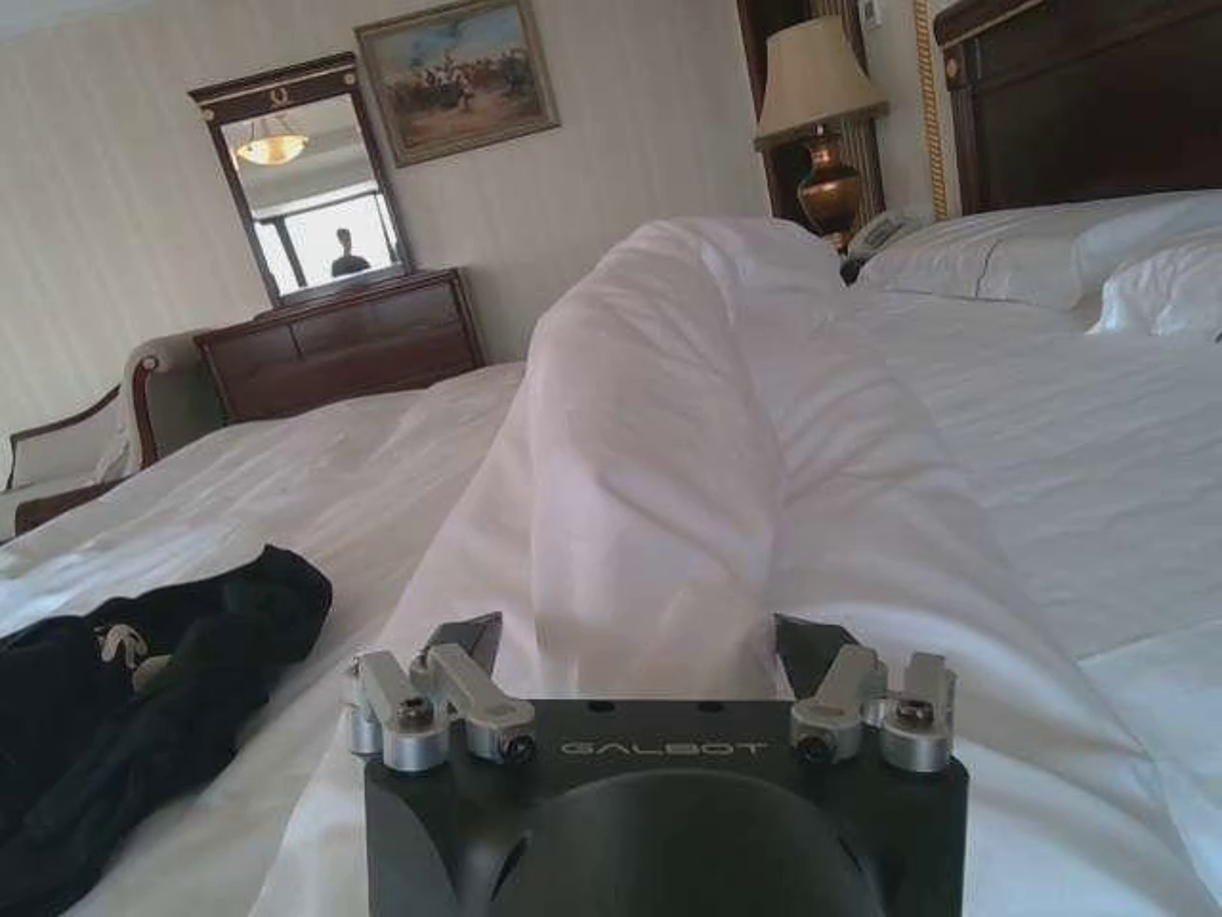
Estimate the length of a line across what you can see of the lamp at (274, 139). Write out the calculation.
Physical size ≈ 22.0 cm
Endpoints: (262, 164), (285, 120)
Size in the image = √((285 - 262)² + (164 - 120)²) = 50 px
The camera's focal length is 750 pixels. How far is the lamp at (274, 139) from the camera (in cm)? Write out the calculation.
Depth = focal length × physical size / size in the image = 750 × 22.0 / 50 = 330.0 cm
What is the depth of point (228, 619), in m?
0.55
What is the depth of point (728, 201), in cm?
362.6
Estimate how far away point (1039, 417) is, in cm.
77.4
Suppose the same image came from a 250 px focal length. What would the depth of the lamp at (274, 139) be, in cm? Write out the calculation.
Depth = focal length × physical size / size in the image = 250 × 22.0 / 50 = 110.0 cm
